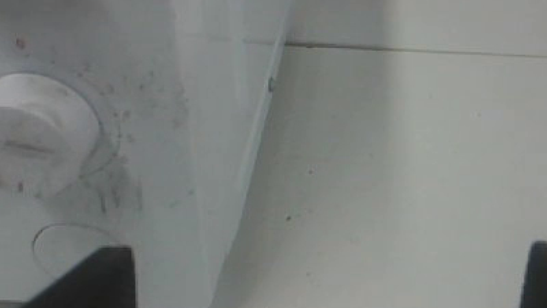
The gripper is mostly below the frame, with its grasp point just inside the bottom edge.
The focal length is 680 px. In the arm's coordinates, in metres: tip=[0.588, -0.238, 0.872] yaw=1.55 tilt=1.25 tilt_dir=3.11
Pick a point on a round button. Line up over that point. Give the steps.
Round button: pixel (75, 245)
Where the gripper would land: below the picture
Gap right in the picture ≈ -0.086 m
Gap up in the picture ≈ 0.093 m
Picture right, in the arm's axes = (cos(yaw), sin(yaw)) = (cos(1.55), sin(1.55)) = (0.021, 1.000)
Picture up, in the arm's axes = (-sin(yaw), cos(yaw)) = (-1.000, 0.021)
Move = gap right * picture right + gap up * picture up = -0.086 * (0.021, 1.000) + 0.093 * (-1.000, 0.021) = (-0.095, -0.084) m
New position = tip + move = (0.588, -0.238) + (-0.095, -0.084) = (0.493, -0.322) m
Length of the move = sqrt((-0.095)^2 + (-0.084)^2) = 0.127 m
Lined up before the move (within 0.02 m)? 0.127 >= 0.02, so no
